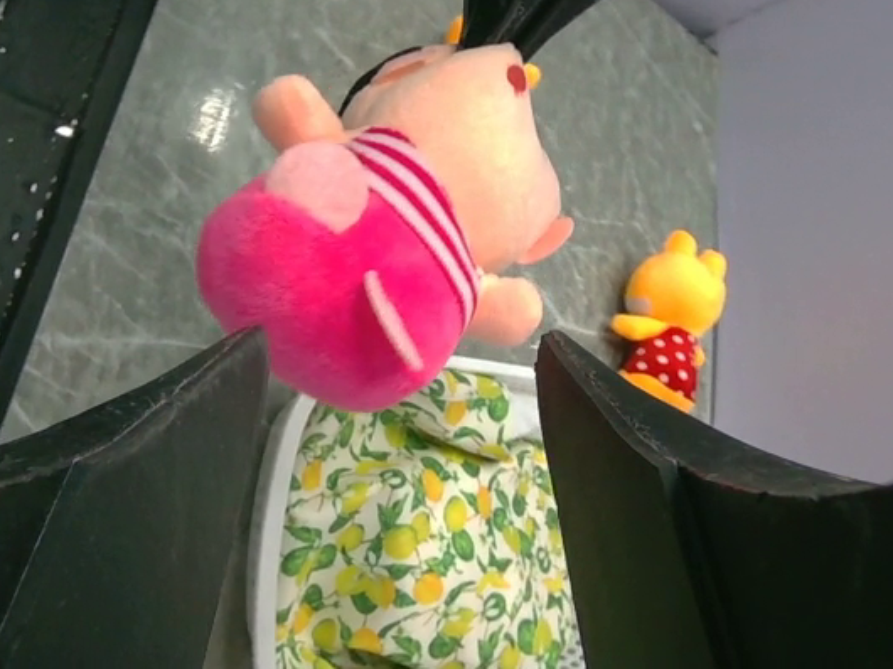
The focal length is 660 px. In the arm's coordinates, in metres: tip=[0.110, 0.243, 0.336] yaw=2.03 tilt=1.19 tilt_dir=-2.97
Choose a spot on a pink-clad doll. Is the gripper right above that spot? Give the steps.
Pink-clad doll: pixel (363, 251)
Spot straight below the gripper: (306, 356)
Gap right in the picture ~ 0.010 m
Gap up in the picture ~ 0.030 m
Picture right, in the arm's axes = (cos(yaw), sin(yaw)) = (cos(2.03), sin(2.03)) = (-0.443, 0.896)
Picture up, in the arm's axes = (-sin(yaw), cos(yaw)) = (-0.896, -0.443)
Move = gap right * picture right + gap up * picture up = 0.010 * (-0.443, 0.896) + 0.030 * (-0.896, -0.443) = (-0.031, -0.004) m
Target = tip + move = (0.110, 0.243) + (-0.031, -0.004) = (0.079, 0.239) m
Distance to move = sqrt((-0.031)**2 + (-0.004)**2) = 0.031 m
Lined up (within 0.02 m)? 0.031 >= 0.02, so no
